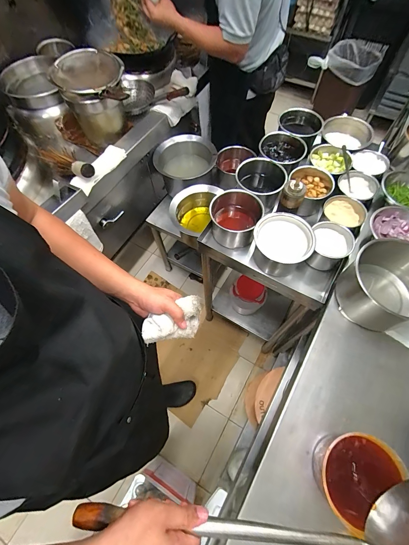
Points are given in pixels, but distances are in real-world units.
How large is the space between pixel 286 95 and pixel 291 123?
1.823m

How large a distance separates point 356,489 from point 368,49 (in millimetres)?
2572

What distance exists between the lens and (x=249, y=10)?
31.18 inches

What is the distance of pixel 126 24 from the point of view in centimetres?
108.0

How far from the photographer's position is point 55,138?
108.8cm

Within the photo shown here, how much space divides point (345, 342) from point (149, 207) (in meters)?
1.089

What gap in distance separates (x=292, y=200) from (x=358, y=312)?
324 mm

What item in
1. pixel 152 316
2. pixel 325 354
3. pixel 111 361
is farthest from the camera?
pixel 325 354

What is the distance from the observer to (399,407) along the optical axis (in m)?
0.536

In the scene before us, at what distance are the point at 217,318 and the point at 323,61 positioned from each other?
78.23 inches

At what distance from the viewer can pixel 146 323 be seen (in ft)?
1.647

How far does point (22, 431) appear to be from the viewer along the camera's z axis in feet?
0.660

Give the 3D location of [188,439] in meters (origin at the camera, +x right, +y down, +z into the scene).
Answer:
(-0.074, 0.761, 1.162)

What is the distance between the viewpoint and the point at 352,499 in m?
0.419

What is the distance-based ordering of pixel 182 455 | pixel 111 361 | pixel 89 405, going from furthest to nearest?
pixel 182 455
pixel 111 361
pixel 89 405

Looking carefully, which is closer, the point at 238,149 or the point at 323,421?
the point at 323,421

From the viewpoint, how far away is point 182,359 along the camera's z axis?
1338 millimetres

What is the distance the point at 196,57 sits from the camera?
1206mm

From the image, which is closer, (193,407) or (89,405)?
(89,405)

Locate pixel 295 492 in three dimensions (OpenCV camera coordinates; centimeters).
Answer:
(17.9, 43.2, 50.2)

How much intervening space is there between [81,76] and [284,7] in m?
0.791

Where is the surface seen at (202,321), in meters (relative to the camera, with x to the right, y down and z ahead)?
(-0.008, 0.270, 1.400)

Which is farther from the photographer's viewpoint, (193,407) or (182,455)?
(193,407)
